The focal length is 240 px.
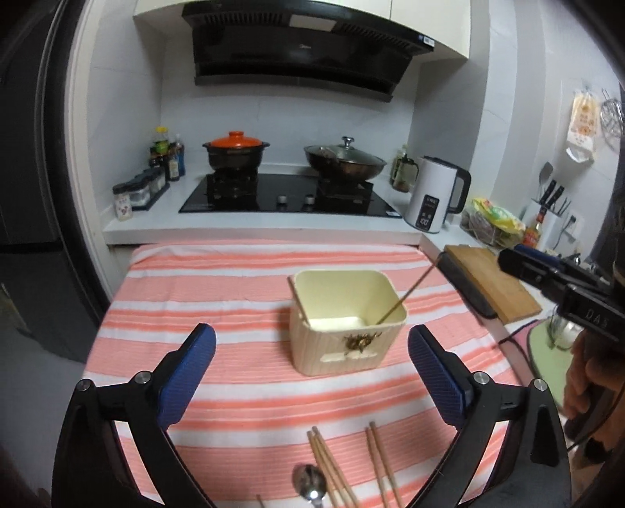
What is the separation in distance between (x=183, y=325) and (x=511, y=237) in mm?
1061

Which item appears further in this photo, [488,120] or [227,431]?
[488,120]

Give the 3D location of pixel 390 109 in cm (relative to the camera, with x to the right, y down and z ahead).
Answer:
(41.2, -76.3, 101.8)

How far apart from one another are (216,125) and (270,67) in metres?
0.368

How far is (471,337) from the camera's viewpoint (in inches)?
17.31

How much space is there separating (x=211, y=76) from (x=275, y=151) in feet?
1.597

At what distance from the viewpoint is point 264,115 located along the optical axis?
959 mm

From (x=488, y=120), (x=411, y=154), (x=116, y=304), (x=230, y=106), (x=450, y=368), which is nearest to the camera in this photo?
(x=450, y=368)

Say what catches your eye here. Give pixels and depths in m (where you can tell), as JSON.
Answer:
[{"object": "pink striped cloth", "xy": [219, 296], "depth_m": 0.480}, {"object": "cream box", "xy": [347, 344], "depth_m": 0.318}, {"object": "wooden cutting board", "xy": [492, 281], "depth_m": 0.514}, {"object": "spoon", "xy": [310, 485]}, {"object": "lidded wok", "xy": [344, 160], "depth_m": 0.749}, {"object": "black hob", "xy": [289, 195]}]

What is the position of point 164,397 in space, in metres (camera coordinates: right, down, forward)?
(-0.049, 0.047, 0.060)

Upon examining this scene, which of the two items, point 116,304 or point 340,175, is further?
point 340,175

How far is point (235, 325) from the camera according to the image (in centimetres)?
42.6

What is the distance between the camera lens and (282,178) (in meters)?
1.010

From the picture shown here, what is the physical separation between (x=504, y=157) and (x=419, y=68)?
2.134 ft

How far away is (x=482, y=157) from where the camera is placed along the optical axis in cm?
71.0

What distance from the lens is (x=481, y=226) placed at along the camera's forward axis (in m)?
0.741

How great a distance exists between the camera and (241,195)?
80.3 centimetres

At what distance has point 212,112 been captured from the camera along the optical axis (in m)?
0.896
